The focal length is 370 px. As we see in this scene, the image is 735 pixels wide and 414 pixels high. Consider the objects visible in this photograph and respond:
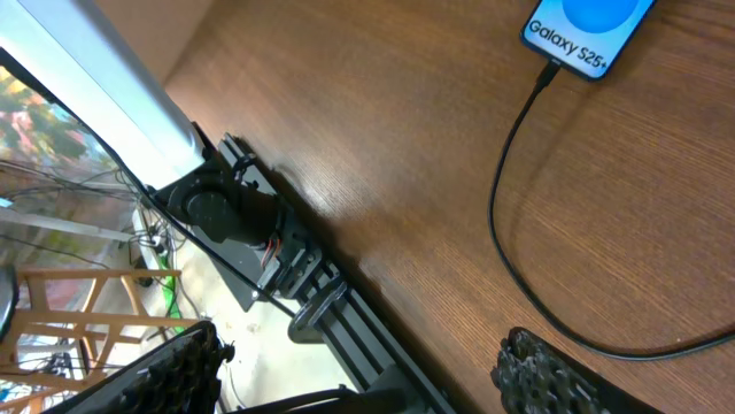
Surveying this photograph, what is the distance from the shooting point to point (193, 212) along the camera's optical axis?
33.2 centimetres

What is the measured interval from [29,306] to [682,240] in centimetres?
190.4

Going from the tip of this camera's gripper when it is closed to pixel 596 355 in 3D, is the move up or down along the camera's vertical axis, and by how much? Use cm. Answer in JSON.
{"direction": "down", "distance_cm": 6.9}

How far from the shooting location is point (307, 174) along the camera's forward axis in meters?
0.47

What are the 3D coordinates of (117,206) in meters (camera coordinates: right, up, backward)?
(-1.495, -0.002, -2.244)

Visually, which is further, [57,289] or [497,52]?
[57,289]

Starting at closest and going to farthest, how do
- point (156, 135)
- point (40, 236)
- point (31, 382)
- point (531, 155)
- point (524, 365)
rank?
point (524, 365) → point (156, 135) → point (531, 155) → point (31, 382) → point (40, 236)

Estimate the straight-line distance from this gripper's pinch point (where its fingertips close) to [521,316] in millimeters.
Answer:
235

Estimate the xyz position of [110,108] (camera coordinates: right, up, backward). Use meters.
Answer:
(-0.177, 0.068, -0.258)

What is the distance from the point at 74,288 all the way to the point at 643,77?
2685 mm

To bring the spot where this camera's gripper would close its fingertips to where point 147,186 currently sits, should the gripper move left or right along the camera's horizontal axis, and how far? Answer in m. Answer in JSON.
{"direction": "left", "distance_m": 0.181}

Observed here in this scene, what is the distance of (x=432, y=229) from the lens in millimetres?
352

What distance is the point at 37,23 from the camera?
212mm

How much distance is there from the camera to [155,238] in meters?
2.15

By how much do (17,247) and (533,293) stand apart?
2.55m

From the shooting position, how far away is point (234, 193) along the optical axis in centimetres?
36.1

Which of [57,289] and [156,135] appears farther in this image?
[57,289]

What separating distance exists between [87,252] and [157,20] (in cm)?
201.6

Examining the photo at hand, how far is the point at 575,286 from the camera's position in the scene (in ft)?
0.90

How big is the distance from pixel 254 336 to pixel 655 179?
5.188ft

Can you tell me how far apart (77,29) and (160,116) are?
7.2 cm

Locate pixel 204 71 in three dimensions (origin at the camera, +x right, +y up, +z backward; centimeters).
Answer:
(-30.2, 25.4, -70.3)

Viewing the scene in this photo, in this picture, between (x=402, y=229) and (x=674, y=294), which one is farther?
(x=402, y=229)

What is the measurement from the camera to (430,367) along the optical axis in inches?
12.51

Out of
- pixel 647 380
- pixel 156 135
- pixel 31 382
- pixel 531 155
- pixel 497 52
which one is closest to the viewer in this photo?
pixel 647 380

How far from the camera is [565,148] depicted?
0.998 ft

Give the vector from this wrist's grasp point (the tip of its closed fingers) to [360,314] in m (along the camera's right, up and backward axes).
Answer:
(-0.004, -0.067, -0.256)
